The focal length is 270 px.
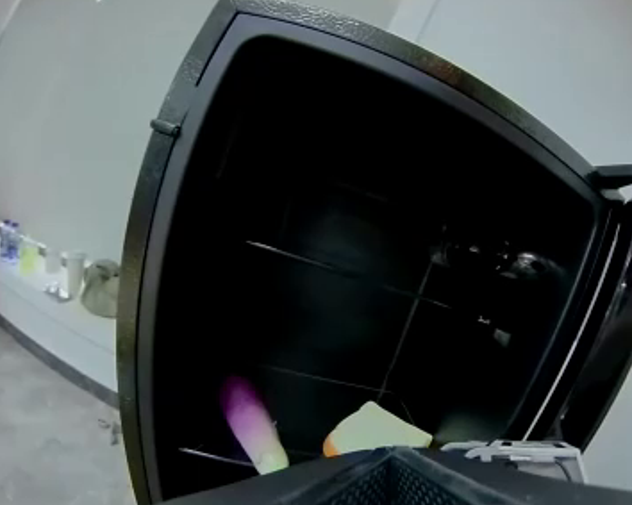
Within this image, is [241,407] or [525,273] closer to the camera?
[525,273]

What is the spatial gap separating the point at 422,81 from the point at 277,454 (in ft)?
1.063

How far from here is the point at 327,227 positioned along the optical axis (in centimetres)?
48.3

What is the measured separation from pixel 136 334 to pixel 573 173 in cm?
36.0

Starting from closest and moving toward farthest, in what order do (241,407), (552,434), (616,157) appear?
(552,434) → (241,407) → (616,157)

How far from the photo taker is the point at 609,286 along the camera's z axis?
14.3 centimetres

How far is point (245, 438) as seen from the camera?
8.97 inches

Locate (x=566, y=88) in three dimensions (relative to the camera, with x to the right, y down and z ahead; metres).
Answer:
(0.551, -0.441, 0.446)

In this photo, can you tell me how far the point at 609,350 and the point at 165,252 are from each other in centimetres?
34.6

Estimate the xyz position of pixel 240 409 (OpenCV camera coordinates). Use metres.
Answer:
(-0.087, 0.158, 0.256)

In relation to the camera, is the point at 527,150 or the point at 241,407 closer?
the point at 527,150

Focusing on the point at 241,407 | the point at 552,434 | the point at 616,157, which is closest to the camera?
the point at 552,434

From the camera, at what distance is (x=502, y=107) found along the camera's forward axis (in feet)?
0.534

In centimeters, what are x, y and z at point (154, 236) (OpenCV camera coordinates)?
(-10.5, -1.3, 17.4)

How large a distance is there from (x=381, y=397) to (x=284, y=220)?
38.3cm

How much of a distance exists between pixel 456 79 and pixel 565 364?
26.1 centimetres

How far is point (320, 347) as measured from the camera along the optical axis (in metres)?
0.488

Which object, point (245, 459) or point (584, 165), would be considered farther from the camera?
point (245, 459)

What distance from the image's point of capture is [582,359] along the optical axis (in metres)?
0.143

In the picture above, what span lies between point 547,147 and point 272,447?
1.165 feet

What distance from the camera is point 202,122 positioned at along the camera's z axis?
0.562 feet

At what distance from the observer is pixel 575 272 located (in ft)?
0.561

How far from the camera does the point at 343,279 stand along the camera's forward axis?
19.13 inches
